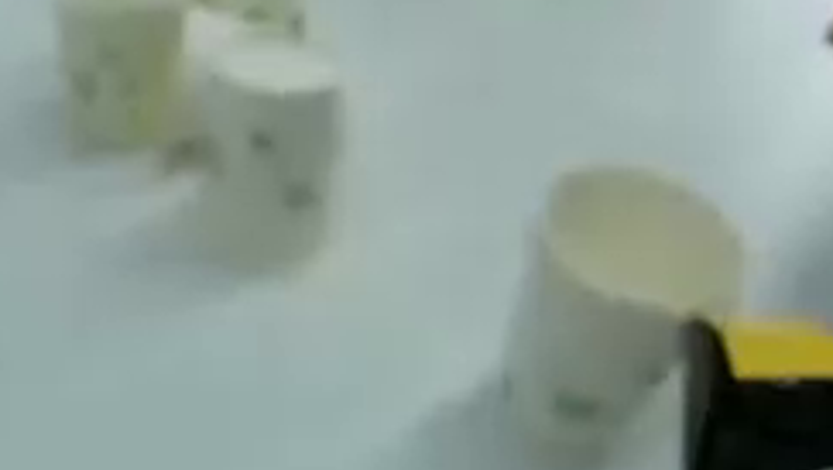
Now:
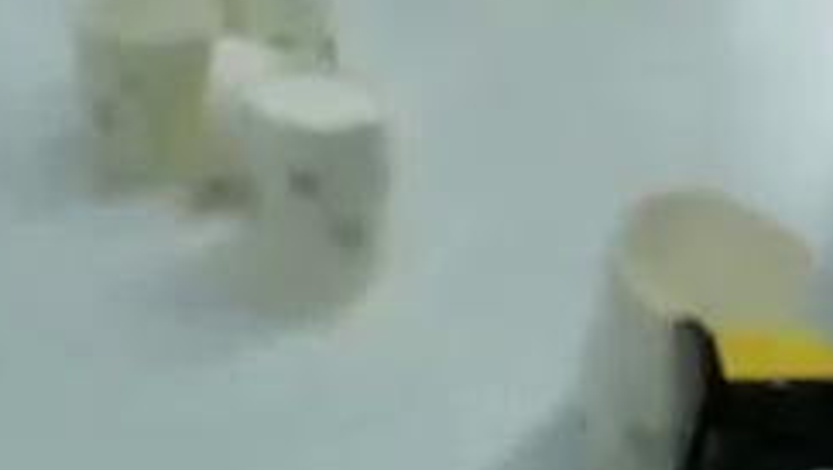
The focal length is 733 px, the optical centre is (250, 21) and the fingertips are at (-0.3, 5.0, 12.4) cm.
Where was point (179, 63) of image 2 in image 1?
[154, 34]
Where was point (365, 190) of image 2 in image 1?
[317, 154]
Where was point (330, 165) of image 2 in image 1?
[286, 127]
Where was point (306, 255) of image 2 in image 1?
[263, 216]
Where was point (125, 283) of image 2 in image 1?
[98, 247]
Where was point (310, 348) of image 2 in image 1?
[268, 303]
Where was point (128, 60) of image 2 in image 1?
[106, 32]
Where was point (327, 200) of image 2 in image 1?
[282, 162]
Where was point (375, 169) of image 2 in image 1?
[328, 134]
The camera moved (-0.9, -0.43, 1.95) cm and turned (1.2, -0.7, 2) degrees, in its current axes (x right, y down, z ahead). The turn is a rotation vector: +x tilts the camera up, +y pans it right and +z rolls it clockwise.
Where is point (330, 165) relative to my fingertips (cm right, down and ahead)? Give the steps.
In image 1: (286, 127)
Lens distortion: small
Corrected for the turn = (286, 127) rotated by (-1.2, 0.7, -2) degrees = (299, 141)
Shift in x = 299 − 330 = -31 px
Pixels from centre = 299 − 250 = 49 px
Depth = (focal length × move right − pixels from centre × move ahead) ÷ shift = (733 × (-0.9) − 49 × 1.95) ÷ (-31) = (-659.7 − 95.55) ÷ (-31) = -755.25 ÷ (-31) = 24.4 cm
Right of the camera = (x − centre x) × depth ÷ focal length = (330 − 250) × 24.4 ÷ 733 = 2.7 cm
Down from the camera = (y − centre y) × depth ÷ focal length = (165 − 21) × 24.4 ÷ 733 = 4.8 cm
From the fingertips = (right, down, depth) − fingertips = (2.7, 4.8, 24.4) − (-0.3, 5.0, 12.4) = (3.0, -0.2, 12.0) cm
If I closed now, would that point be between the fingertips? no
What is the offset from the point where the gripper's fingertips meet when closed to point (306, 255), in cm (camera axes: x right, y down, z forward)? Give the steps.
In image 1: (263, 216)
Lens distortion: small
Corrected for the turn = (263, 216) rotated by (-1.2, 0.7, -2) degrees = (279, 232)
Shift in x = 279 − 306 = -27 px
Pixels from centre = 279 − 250 = 29 px
Depth = (focal length × move right − pixels from centre × move ahead) ÷ shift = (733 × (-0.9) − 29 × 1.95) ÷ (-27) = (-659.7 − 56.55) ÷ (-27) = -716.25 ÷ (-27) = 26.5 cm
Right of the camera ≈ 2.1 cm
Down from the camera ≈ 8.8 cm
From the fingertips = (right, down, depth) − fingertips = (2.1, 8.8, 26.5) − (-0.3, 5.0, 12.4) = (2.4, 3.8, 14.1) cm
If I closed now, would that point be between the fingertips? no
